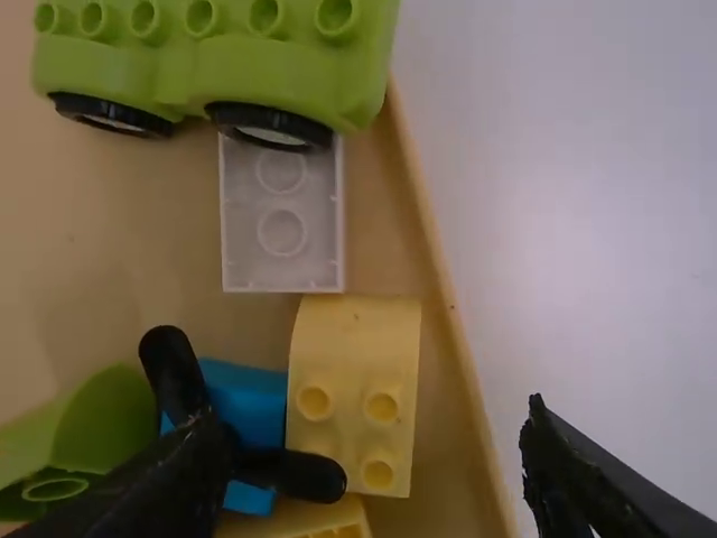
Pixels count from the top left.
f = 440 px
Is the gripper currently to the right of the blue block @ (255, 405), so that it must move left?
Yes.
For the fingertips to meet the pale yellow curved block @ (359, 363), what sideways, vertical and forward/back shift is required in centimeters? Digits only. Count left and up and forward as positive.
0.3, 0.7, 1.5
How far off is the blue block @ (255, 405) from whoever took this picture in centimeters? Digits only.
10.1
